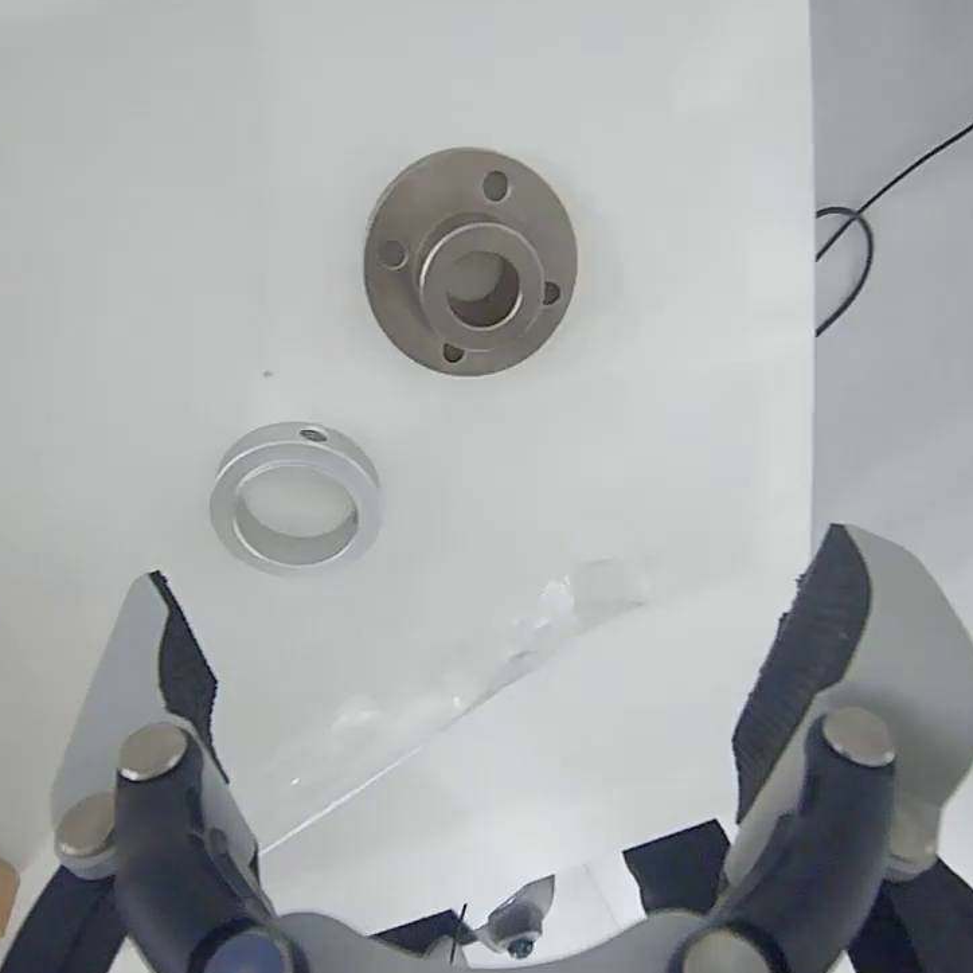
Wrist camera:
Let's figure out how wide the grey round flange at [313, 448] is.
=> 2.0 inches
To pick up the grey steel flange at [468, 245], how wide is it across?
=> 2.1 inches
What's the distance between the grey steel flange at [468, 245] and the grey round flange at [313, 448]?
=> 3.0 inches
